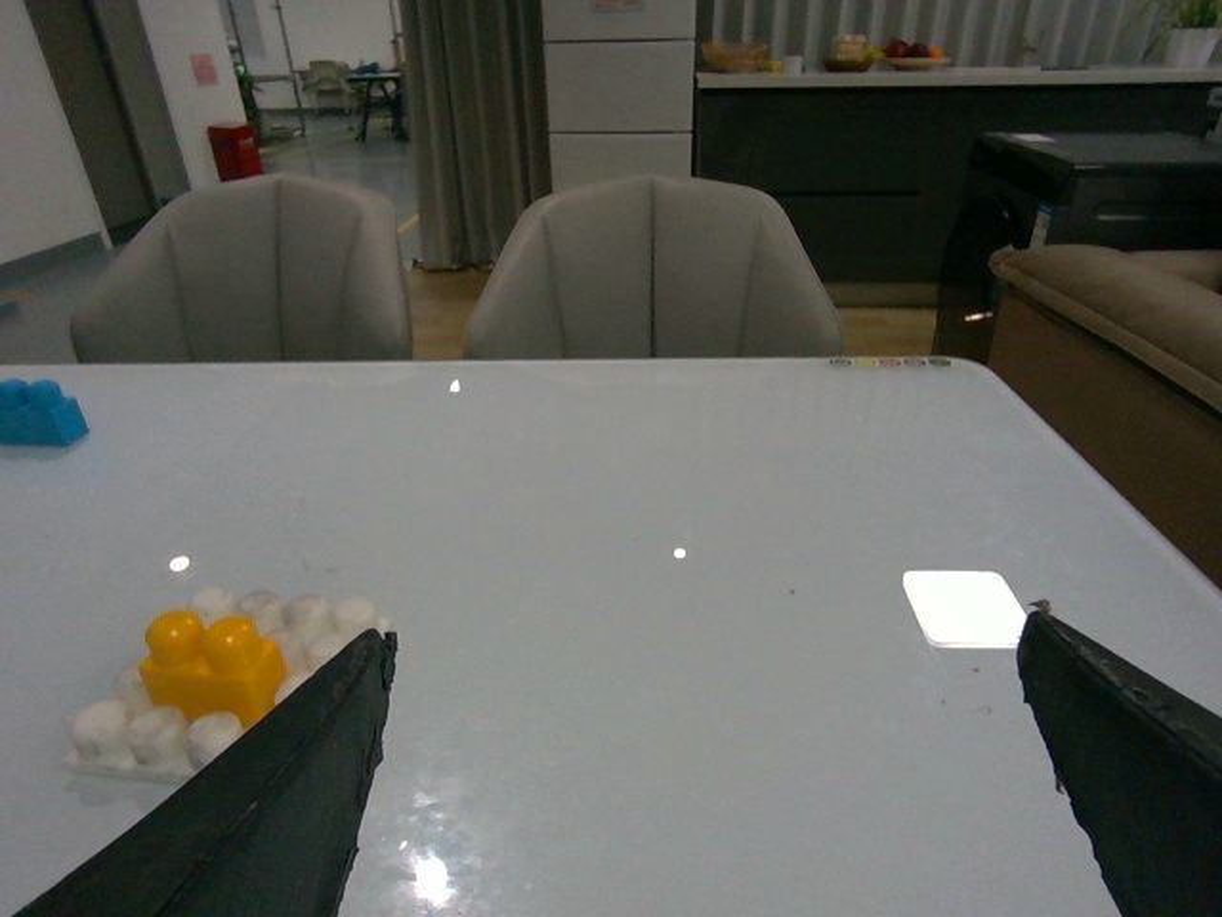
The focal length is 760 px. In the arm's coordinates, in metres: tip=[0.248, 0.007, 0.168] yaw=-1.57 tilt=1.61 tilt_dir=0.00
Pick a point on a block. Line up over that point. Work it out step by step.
Block: pixel (212, 665)
Going straight down, the gripper lands: below the picture
Offset right in the picture ≈ -0.220 m
Offset up in the picture ≈ 0.216 m
Picture right, in the arm's axes = (cos(yaw), sin(yaw)) = (cos(-1.57), sin(-1.57)) = (0.001, -1.000)
Picture up, in the arm's axes = (-sin(yaw), cos(yaw)) = (1.000, 0.001)
Move = offset right × picture right + offset up × picture up = -0.220 × (0.001, -1.000) + 0.216 × (1.000, 0.001) = (0.216, 0.220) m
Goal = tip + move = (0.248, 0.007) + (0.216, 0.220) = (0.464, 0.227) m
Length of the move = √(0.216² + 0.220²) = 0.308 m
Already lined up (within 0.02 m)? 0.308 ≥ 0.02, so no
